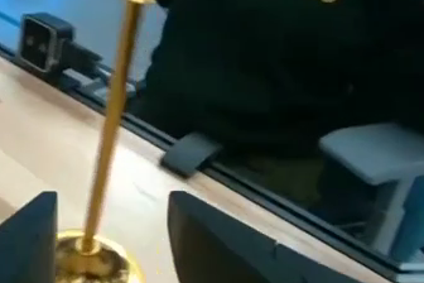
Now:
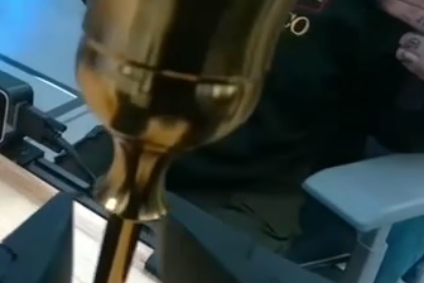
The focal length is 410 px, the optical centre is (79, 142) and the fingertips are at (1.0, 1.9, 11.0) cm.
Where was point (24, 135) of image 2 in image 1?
[65, 68]
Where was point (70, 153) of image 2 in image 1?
[104, 82]
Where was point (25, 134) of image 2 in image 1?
[66, 66]
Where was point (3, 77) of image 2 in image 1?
[50, 18]
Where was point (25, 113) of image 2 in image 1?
[67, 47]
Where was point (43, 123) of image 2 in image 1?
[82, 54]
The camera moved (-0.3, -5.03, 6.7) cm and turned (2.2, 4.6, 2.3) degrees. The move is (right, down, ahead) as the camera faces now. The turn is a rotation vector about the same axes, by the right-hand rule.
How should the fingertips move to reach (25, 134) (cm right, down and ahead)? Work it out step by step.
Same point in image 1: (66, 66)
Lens distortion: small
With the camera's turn undone = (66, 66) rotated by (-2.2, -4.6, -2.3) degrees = (30, 83)
Shift in y = 83 - 134 = -51 px
Pixels from centre = 83 - 142 = -59 px
Depth = (focal length * move down - pixels from centre * move ahead) / shift = (410 * (-5.03) - (-59) * 6.7) / (-51) = (-2062.3 - (-395.3)) / (-51) = -1667 / (-51) = 32.7 cm
Right of the camera = (x - centre x) * depth / focal length = (25 - 79) * 32.7 / 410 = -4.3 cm
Down from the camera = (y - centre y) * depth / focal length = (134 - 142) * 32.7 / 410 = -0.6 cm
Offset = (right, down, depth) - fingertips = (-4.3, -0.6, 32.7) - (1.0, 1.9, 11.0) = (-5.3, -2.5, 21.7) cm
Is that point where the fingertips would close? no
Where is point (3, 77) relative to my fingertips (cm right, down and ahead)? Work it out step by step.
Same point in image 1: (50, 18)
Lens distortion: small
With the camera's turn undone = (50, 18) rotated by (-2.2, -4.6, -2.3) degrees = (13, 36)
Shift in y = 36 - 77 = -41 px
Pixels from centre = 36 - 142 = -106 px
Depth = (focal length * move down - pixels from centre * move ahead) / shift = (410 * (-5.03) - (-106) * 6.7) / (-41) = (-2062.3 - (-710.2)) / (-41) = -1352.1 / (-41) = 33.0 cm
Right of the camera = (x - centre x) * depth / focal length = (3 - 79) * 33.0 / 410 = -6.1 cm
Down from the camera = (y - centre y) * depth / focal length = (77 - 142) * 33.0 / 410 = -5.2 cm
Offset = (right, down, depth) - fingertips = (-6.1, -5.2, 33.0) - (1.0, 1.9, 11.0) = (-7.1, -7.1, 22.0) cm
Is that point where the fingertips would close? no
